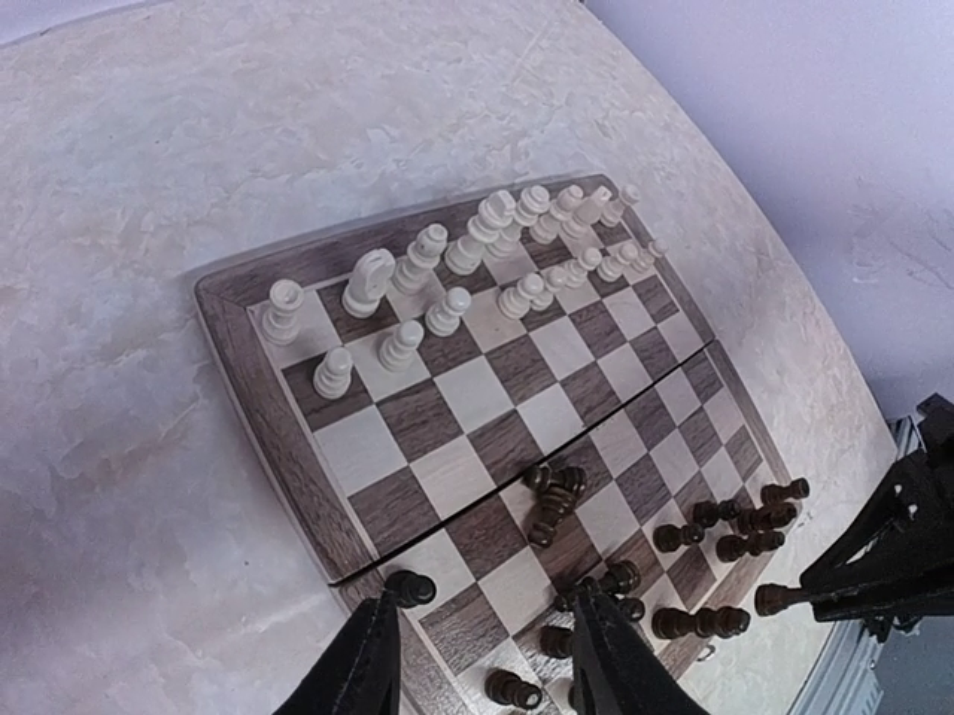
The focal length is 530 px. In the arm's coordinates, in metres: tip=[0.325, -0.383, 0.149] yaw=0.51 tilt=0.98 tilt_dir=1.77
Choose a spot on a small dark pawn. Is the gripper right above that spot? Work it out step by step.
Small dark pawn: at (671, 536)
Going straight down, the gripper lands at: (350, 605)
Offset right in the picture ≈ 0.155 m
Offset up in the picture ≈ 0.030 m
Picture right, in the arm's axes = (cos(yaw), sin(yaw)) = (cos(0.51), sin(0.51)) = (0.873, 0.488)
Picture up, in the arm's axes = (-sin(yaw), cos(yaw)) = (-0.488, 0.873)
Move = offset right × picture right + offset up × picture up = 0.155 × (0.873, 0.488) + 0.030 × (-0.488, 0.873) = (0.121, 0.102) m
Target = tip + move = (0.325, -0.383) + (0.121, 0.102) = (0.446, -0.281) m
Distance to move = √(0.121² + 0.102²) = 0.158 m
Lined up (within 0.02 m)? 0.158 ≥ 0.02, so no
